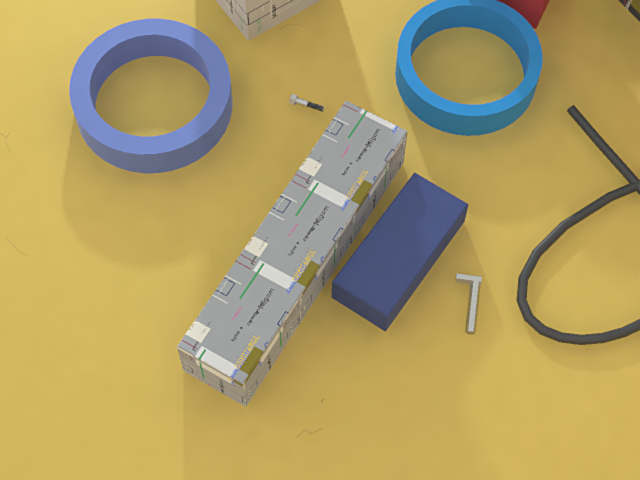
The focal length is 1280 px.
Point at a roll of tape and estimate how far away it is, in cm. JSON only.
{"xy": [476, 18], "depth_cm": 84.3}
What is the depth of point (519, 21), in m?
0.826
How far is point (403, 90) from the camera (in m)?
0.818
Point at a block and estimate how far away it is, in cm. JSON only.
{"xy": [399, 251], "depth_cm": 75.2}
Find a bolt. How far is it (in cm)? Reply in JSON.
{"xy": [305, 103], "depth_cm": 82.0}
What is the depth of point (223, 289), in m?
0.723
